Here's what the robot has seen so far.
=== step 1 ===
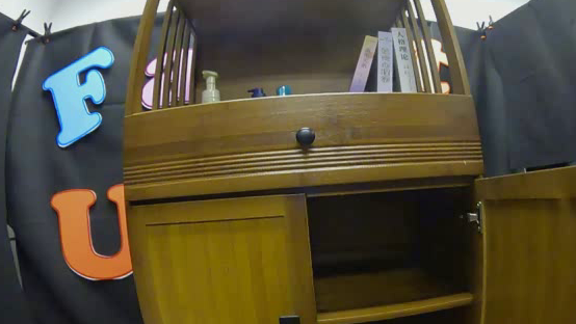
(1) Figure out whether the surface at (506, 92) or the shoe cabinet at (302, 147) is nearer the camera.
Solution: The shoe cabinet at (302, 147)
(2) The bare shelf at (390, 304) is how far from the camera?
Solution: 42.5 cm
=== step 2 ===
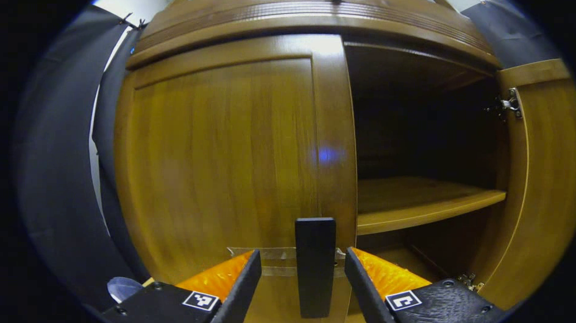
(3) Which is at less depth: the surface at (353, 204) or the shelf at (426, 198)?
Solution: The surface at (353, 204)
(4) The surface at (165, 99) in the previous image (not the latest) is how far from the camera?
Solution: 61.5 cm
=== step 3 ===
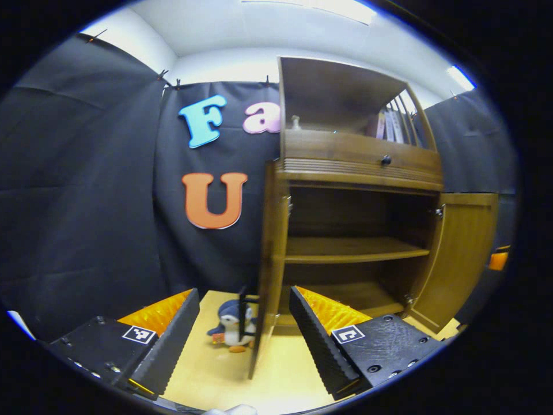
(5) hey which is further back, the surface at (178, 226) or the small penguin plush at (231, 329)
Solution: The surface at (178, 226)
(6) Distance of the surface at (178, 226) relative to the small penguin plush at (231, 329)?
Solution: 58.2 cm
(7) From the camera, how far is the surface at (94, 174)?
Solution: 36.8 cm
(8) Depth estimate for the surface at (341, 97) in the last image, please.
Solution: 65.0 cm
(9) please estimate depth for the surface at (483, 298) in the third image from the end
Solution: 38.0 cm
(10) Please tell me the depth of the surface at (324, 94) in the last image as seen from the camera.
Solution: 64.8 cm
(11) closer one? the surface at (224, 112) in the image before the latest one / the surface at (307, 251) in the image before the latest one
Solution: The surface at (307, 251) in the image before the latest one
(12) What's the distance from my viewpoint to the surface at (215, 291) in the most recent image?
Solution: 78.0 cm
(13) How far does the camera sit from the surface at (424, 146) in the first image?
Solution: 43.1 cm
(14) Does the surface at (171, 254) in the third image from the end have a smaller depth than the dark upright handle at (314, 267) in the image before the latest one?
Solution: Nope
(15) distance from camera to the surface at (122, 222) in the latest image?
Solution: 50.4 cm
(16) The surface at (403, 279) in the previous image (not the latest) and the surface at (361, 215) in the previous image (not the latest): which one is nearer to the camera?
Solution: The surface at (403, 279) in the previous image (not the latest)
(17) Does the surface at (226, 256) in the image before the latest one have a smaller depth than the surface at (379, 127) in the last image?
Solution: Yep
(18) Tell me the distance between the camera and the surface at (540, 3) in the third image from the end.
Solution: 77.3 cm
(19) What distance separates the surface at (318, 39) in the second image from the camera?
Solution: 14.5 cm
